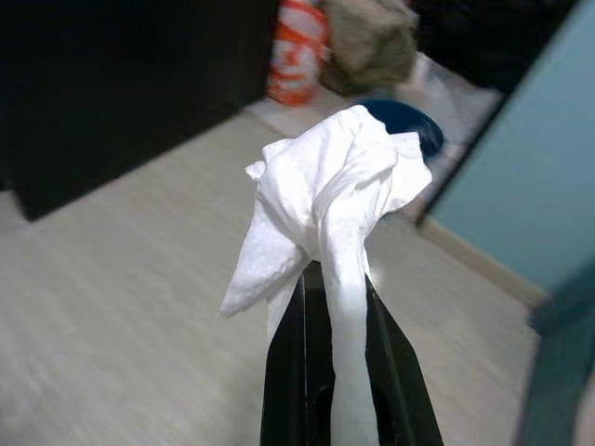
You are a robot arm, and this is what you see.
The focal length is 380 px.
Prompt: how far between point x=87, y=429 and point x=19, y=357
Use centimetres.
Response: ~21 cm.

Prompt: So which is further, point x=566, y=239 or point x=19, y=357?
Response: Point x=566, y=239.

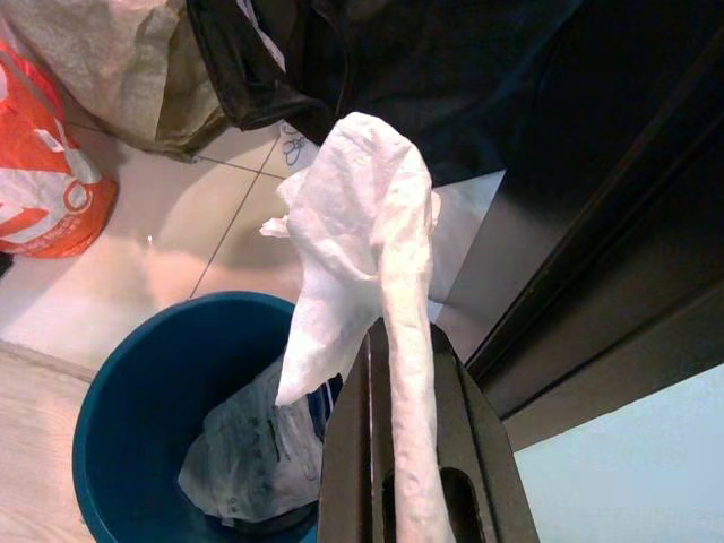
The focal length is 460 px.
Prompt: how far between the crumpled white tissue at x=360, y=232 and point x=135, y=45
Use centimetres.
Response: ~79 cm.

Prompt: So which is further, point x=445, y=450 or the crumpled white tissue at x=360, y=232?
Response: The crumpled white tissue at x=360, y=232.

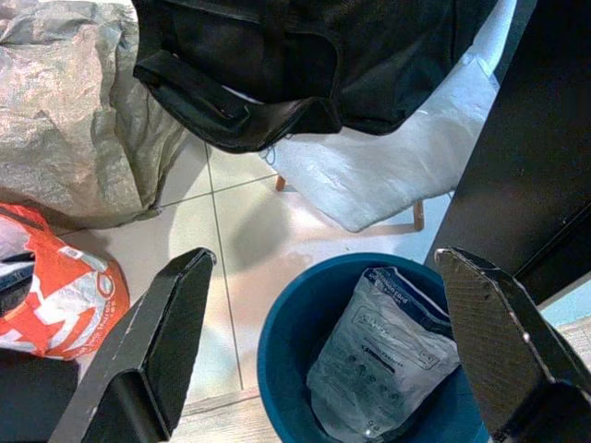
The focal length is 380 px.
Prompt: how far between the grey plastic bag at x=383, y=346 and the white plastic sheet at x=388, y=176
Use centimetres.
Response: ~28 cm.

